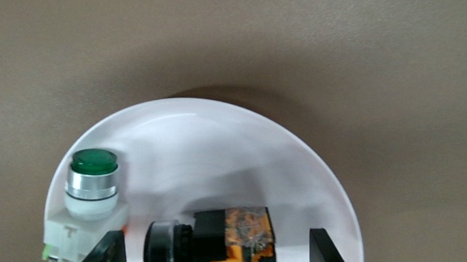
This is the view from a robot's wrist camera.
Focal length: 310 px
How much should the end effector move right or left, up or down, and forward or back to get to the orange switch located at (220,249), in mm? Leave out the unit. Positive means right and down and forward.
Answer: 2, 5, -6
